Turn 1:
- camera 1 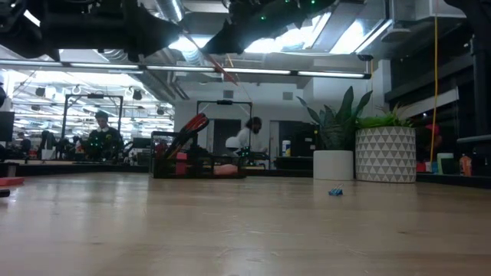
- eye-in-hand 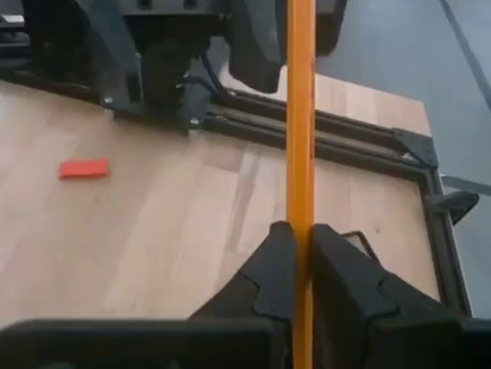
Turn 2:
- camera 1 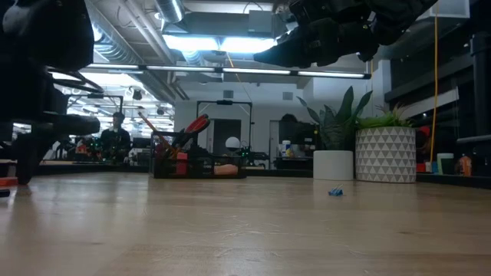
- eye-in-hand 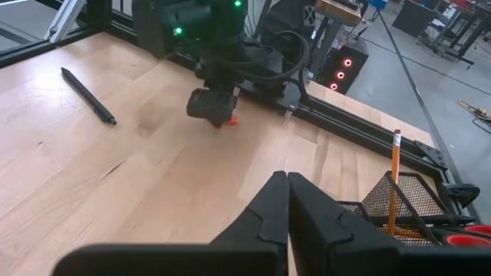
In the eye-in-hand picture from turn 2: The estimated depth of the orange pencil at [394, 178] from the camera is 334 mm.
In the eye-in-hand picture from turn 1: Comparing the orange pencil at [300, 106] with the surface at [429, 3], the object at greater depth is the surface at [429, 3].
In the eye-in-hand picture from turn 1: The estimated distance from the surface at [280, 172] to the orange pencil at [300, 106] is 376 mm.
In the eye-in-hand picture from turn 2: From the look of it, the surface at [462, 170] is 2416 mm from the camera.
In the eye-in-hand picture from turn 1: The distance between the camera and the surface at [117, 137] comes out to 467 mm.
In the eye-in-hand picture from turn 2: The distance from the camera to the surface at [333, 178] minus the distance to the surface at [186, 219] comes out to 131 mm.
